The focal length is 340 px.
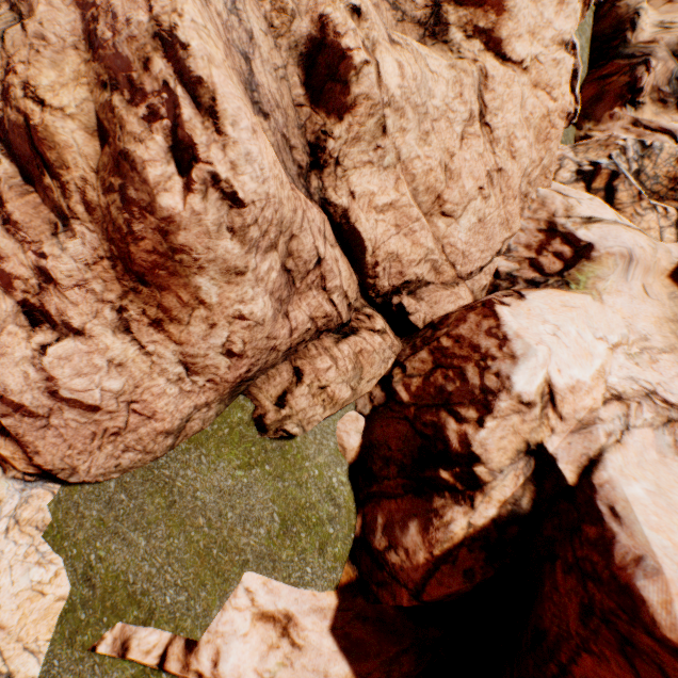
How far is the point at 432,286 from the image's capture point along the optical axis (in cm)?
720

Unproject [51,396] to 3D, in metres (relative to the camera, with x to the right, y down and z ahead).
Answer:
(-4.24, 0.84, 5.05)

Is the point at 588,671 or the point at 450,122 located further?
the point at 450,122

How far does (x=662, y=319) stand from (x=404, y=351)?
18.2 ft

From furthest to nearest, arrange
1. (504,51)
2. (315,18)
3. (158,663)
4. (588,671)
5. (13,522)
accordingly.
(504,51), (13,522), (158,663), (315,18), (588,671)

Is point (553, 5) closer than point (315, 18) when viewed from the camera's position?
No

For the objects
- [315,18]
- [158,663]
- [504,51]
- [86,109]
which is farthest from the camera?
[504,51]

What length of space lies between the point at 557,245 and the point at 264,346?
652 centimetres

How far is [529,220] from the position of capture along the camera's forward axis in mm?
7870

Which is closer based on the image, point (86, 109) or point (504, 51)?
point (86, 109)

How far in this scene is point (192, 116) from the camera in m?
3.78

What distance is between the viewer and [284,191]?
463 centimetres

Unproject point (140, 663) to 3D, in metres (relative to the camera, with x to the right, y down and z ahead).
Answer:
(-3.21, 5.25, 5.54)

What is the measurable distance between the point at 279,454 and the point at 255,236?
12.5ft

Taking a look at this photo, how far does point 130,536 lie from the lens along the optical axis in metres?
5.84

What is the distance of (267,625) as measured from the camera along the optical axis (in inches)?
217

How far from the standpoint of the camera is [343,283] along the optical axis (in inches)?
246

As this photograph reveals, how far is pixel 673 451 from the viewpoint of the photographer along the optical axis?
17.9 feet

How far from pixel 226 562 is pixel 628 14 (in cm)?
1690

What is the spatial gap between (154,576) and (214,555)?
105cm

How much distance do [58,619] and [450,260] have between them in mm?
9581

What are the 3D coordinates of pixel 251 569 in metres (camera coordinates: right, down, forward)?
(-1.47, 3.86, 5.72)

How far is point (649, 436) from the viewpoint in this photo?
217 inches
